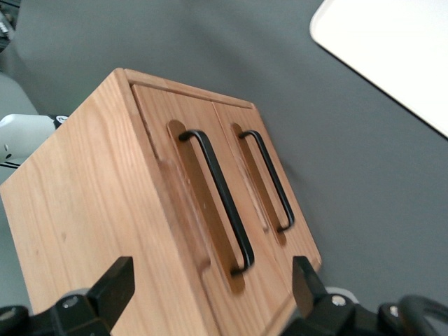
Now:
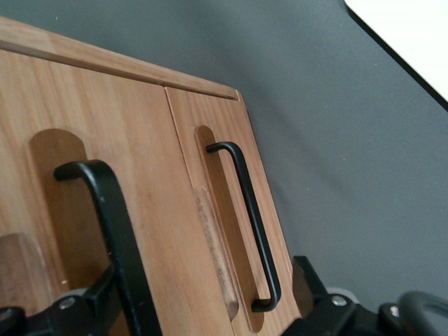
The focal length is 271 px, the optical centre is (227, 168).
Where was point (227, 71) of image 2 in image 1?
[241, 92]
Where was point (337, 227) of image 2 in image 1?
[329, 187]
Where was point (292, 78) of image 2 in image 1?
[285, 91]
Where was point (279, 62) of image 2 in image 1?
[275, 82]
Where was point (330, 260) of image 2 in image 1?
[328, 212]
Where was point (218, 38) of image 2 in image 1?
[232, 71]
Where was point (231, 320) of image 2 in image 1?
[261, 233]
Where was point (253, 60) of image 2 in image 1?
[257, 83]
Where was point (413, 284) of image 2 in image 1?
[385, 217]
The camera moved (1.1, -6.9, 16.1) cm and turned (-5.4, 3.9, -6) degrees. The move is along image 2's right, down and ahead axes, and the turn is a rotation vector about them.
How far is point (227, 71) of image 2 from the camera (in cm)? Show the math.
Match in image 1: (241, 92)
Lens distortion: small
With the camera's turn undone = (241, 92) rotated by (5.4, -3.9, 6) degrees = (232, 65)
Parallax in y = 65 - 71 = -6 px, too small to triangulate
Depth by eye ≈ 38.0 cm
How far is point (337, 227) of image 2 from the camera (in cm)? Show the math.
Match in image 1: (329, 187)
Lens distortion: small
With the camera's turn undone = (329, 187) rotated by (5.4, -3.9, 6) degrees = (307, 171)
Parallax in y = 171 - 227 = -56 px
Pixels from centre = 171 - 168 = 3 px
Depth = (focal length * move down - pixels from centre * move ahead) / parallax = (271 * (-6.9) - 3 * 16.1) / (-56) = (-1869.9 - 48.3) / (-56) = -1918.2 / (-56) = 34.3 cm
